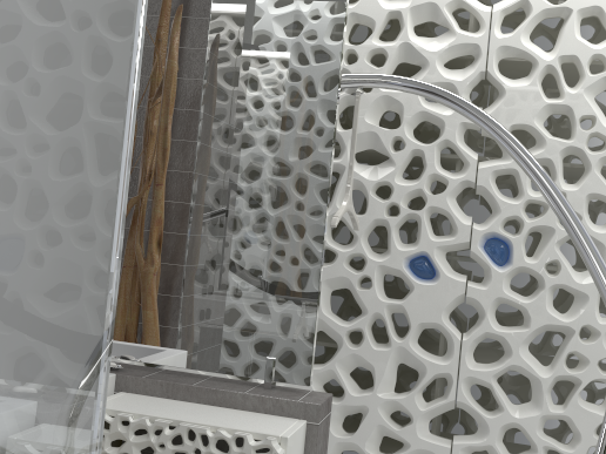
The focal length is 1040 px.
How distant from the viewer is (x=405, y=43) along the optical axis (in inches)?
193

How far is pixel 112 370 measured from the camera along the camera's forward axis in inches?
106

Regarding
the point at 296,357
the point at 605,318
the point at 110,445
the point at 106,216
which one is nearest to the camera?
the point at 106,216

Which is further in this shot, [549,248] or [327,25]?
[549,248]

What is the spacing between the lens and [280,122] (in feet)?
8.87

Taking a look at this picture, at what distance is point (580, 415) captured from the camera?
4736mm

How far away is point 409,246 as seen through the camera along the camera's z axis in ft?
16.1

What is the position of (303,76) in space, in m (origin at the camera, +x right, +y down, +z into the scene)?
(0.00, -0.39, 2.69)

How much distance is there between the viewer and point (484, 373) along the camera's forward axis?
481 centimetres

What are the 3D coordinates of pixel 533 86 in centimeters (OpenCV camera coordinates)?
(103, -64, 480)

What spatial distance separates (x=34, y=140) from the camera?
83 centimetres

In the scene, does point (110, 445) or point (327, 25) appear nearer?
point (110, 445)

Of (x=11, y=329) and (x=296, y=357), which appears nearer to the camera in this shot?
(x=11, y=329)

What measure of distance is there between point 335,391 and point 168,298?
3.45 meters

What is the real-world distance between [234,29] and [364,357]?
2491mm

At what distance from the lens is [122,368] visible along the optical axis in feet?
8.95

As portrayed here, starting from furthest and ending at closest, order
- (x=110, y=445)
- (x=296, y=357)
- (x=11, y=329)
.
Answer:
(x=296, y=357)
(x=110, y=445)
(x=11, y=329)

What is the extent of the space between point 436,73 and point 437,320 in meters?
1.14

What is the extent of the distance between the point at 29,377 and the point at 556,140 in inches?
164

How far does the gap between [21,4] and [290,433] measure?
1.70 meters

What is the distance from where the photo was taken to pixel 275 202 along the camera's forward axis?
2699 millimetres

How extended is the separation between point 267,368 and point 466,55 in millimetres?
2667

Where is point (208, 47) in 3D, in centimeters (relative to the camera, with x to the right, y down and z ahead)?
(-25, -48, 274)
